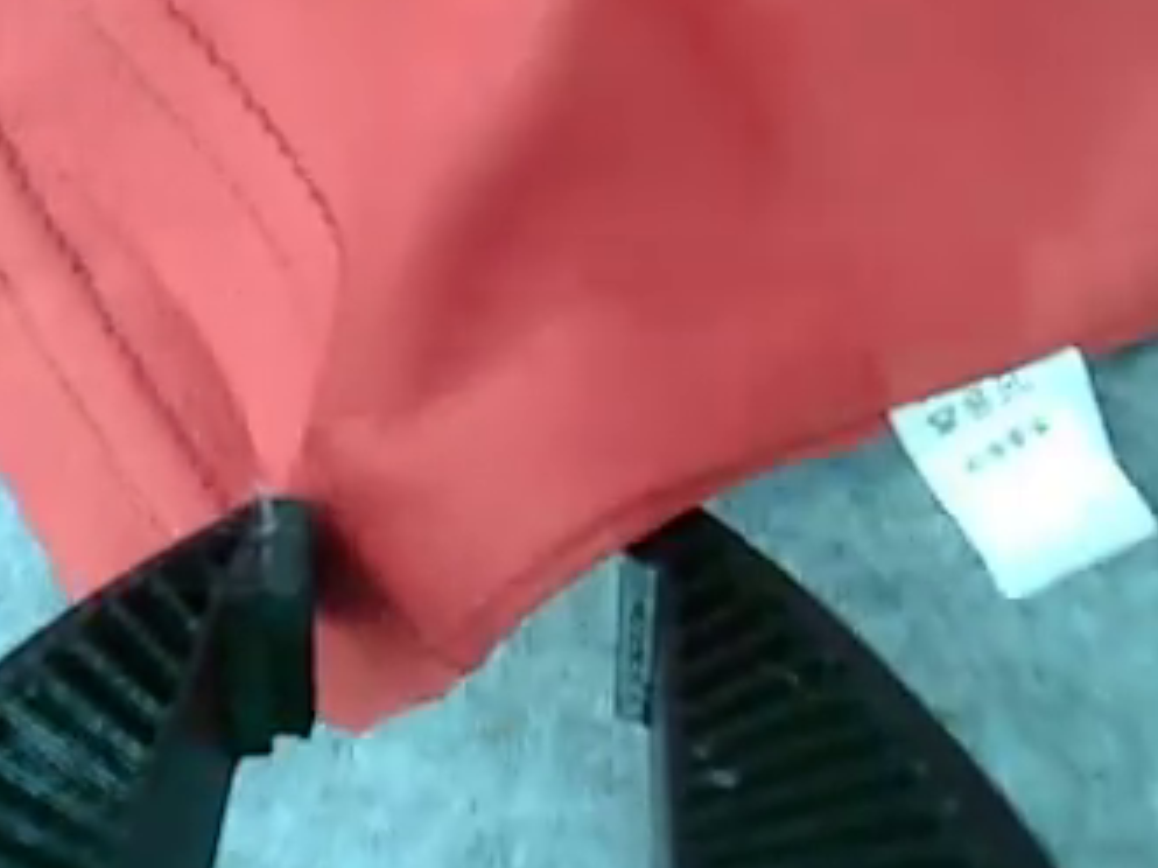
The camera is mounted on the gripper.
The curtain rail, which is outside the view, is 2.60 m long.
What's the camera's distance to the white label @ (1023, 463)? Around 14.0 cm.
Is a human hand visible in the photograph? No, no human hand is visible in the photograph.
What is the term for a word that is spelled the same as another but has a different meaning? Such a word is called a homograph.
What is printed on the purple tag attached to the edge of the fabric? The tag is white rather than purple, and it bears small dark markings that are too blurred to read.
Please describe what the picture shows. The picture shows two black, ribbed gripper fingers at a piece of red stitched fabric with a small tag on its edge, above a mottled bluish-grey surface.
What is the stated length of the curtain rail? 2.60 m
